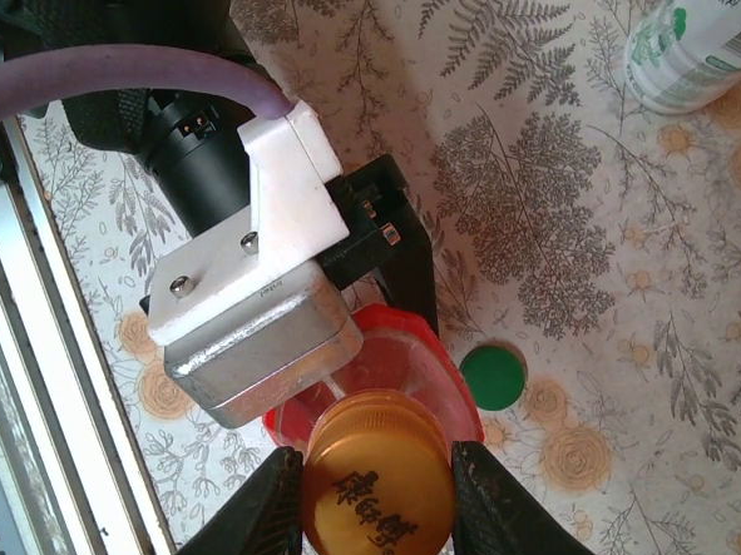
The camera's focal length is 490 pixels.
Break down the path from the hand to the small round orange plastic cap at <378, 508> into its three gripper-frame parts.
0.0 inches right / 0.1 inches down / 0.3 inches back
